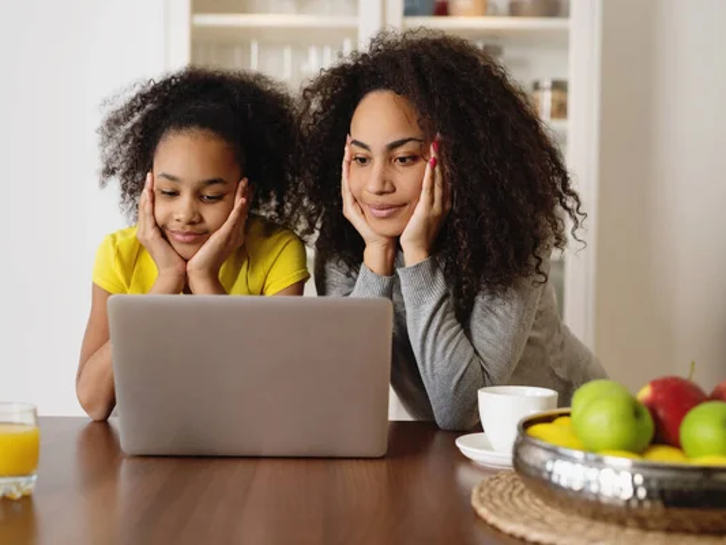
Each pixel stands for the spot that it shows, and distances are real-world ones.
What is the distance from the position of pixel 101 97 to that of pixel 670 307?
6.35 feet

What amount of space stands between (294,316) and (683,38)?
7.73 ft

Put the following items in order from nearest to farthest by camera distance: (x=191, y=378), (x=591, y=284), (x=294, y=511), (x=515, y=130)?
(x=294, y=511)
(x=191, y=378)
(x=515, y=130)
(x=591, y=284)

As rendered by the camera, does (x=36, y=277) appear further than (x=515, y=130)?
Yes

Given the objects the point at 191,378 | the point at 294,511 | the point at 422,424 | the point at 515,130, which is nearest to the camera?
the point at 294,511

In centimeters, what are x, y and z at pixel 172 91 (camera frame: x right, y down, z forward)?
(-37, -35, 183)

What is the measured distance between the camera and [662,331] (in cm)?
302

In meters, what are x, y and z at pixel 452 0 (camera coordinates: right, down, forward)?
(0.26, -0.77, 2.70)

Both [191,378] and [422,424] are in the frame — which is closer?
[191,378]

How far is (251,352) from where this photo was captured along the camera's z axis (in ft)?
3.46

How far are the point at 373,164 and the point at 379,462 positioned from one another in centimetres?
63

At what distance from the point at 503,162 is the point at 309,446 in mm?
694

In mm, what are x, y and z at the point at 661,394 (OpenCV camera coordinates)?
(276, 113, 881)

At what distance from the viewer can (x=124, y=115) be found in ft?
6.12

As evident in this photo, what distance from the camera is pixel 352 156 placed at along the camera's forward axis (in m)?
1.62

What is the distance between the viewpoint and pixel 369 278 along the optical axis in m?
1.55

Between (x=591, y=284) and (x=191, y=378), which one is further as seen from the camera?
(x=591, y=284)

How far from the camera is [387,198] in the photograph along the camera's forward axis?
1.57 m

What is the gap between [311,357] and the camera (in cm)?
106

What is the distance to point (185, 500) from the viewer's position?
3.00 feet

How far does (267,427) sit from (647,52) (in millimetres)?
2320

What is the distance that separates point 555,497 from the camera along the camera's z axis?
81 cm

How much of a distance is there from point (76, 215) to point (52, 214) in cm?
8
